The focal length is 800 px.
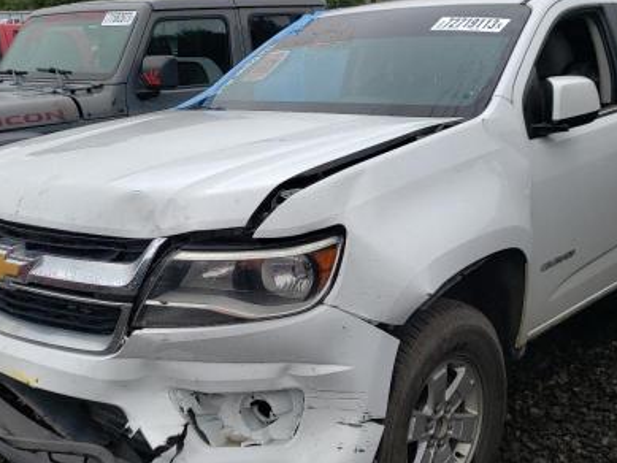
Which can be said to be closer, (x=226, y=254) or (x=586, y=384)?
(x=226, y=254)

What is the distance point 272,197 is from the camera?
2.13 meters

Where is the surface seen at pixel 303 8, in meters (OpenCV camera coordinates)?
(-0.04, -1.82, 6.54)

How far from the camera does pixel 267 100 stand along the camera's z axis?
353 cm

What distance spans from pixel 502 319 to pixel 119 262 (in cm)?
142

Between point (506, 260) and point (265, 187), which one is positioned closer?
point (265, 187)

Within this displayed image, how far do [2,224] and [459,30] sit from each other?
6.32 feet

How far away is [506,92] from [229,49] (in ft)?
11.3

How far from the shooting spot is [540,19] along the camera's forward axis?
3.19 metres

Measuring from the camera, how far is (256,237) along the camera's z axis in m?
2.06

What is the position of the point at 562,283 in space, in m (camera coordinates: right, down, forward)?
(1.01, 0.20, 3.14)

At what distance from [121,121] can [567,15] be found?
6.52ft

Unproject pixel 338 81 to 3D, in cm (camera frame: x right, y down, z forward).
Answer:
(13, -64, 340)

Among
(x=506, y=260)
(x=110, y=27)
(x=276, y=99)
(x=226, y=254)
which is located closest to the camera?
(x=226, y=254)

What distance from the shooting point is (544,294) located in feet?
9.90

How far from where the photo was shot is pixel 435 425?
2474 mm

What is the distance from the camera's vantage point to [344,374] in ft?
6.79

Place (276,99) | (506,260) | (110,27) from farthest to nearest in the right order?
(110,27), (276,99), (506,260)

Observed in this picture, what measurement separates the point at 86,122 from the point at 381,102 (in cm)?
263

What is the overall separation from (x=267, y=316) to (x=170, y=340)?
0.84 feet

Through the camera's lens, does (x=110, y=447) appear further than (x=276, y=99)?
No

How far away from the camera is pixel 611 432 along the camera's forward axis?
10.8ft

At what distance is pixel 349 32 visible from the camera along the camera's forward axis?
3666 millimetres
